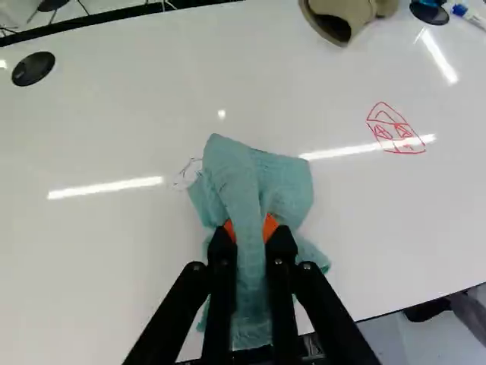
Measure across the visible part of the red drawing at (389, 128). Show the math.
True size ~ 9.0 cm
Endpoints: (373, 110), (410, 153)
Size in the image = sqrt((410 - 373)**2 + (153 - 110)**2) = 57 px
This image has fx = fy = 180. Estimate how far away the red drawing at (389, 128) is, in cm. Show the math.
Depth = focal length * true size / size in the image = 180 * 9.0 / 57 = 28.4 cm
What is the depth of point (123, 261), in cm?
22.2
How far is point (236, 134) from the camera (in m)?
0.281
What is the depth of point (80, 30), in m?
0.356
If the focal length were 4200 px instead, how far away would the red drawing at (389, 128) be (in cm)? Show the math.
Depth = focal length * true size / size in the image = 4200 * 9.0 / 57 = 663.2 cm
